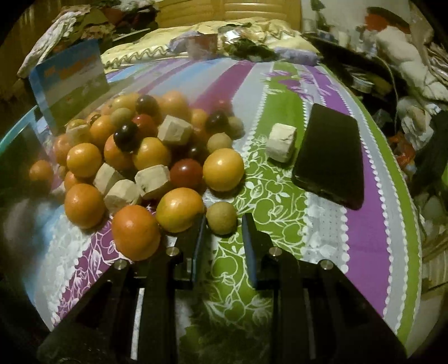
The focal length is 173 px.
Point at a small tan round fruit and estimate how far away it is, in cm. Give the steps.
Pixel: (222, 218)
Edge pixels: (218, 201), (226, 236)
Size in the image = √((226 - 218)² + (236 - 201)²) = 36 px
Physical size ≈ 2.6 cm
Depth = focal length · physical size / size in the image = 173 · 2.6 / 36 = 12.5 cm
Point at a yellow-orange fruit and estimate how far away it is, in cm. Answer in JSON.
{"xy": [179, 210], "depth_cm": 12.1}
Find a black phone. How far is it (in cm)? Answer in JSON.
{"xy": [330, 154], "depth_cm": 15.3}
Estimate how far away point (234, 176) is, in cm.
13.4
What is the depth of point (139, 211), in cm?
11.2
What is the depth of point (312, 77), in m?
0.314
